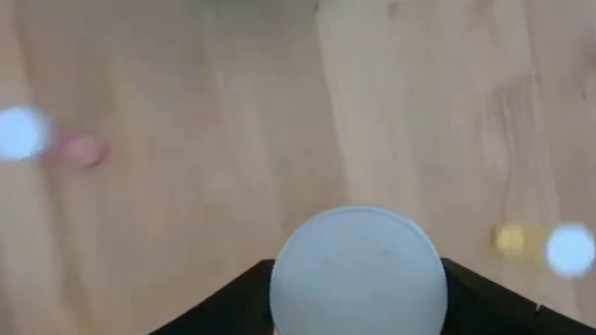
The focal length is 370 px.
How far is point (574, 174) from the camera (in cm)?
25.3
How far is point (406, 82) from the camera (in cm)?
24.9
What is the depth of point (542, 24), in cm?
25.2
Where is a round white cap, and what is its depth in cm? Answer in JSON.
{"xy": [358, 282], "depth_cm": 9.0}
